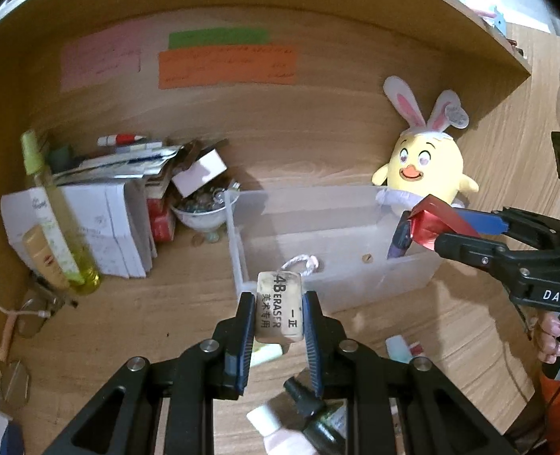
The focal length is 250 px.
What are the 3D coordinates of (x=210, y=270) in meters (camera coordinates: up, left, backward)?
(-0.055, 0.090, -0.305)

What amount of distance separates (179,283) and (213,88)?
0.284m

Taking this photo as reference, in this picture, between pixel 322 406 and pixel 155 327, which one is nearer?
pixel 322 406

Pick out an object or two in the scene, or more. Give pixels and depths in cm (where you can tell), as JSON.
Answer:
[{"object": "dark spray bottle", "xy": [320, 418], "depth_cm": 13.6}, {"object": "green bottle", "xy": [57, 223]}, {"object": "looped cord", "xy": [300, 264]}, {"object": "white tube", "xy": [284, 446], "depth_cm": 12.9}, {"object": "clear plastic bin", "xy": [320, 243]}, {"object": "yellow bunny-eared plush", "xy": [423, 168], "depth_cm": 34.7}]

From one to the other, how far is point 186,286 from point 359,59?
0.446 m

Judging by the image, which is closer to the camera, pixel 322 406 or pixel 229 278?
pixel 322 406

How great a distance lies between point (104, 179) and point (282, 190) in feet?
0.744

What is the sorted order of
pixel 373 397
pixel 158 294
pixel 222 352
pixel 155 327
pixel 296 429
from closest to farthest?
pixel 373 397, pixel 222 352, pixel 296 429, pixel 155 327, pixel 158 294

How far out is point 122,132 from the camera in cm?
30.8

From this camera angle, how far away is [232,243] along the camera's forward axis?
231 mm

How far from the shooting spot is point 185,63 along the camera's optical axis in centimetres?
28.2

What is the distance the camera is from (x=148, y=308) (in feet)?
0.805

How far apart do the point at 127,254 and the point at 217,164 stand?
0.168 metres

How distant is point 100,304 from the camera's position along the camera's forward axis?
237mm

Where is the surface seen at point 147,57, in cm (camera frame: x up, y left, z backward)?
(25.4, 19.4, -25.6)

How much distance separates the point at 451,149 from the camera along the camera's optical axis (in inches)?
12.88

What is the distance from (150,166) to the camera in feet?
0.789

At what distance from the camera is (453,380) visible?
6.98 inches
